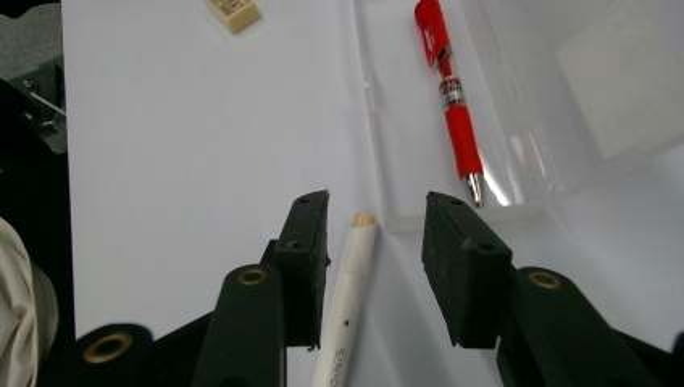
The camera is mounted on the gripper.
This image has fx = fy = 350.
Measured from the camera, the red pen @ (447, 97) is 18.0 cm away.
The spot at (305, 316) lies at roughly 7.6 cm from the camera.
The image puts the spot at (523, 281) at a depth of 6.7 cm.
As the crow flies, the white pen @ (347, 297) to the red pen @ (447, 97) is 11.2 cm.
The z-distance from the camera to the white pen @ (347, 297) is 14.6 cm.
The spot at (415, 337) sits 14.5 cm from the camera.
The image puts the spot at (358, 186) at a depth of 17.8 cm.
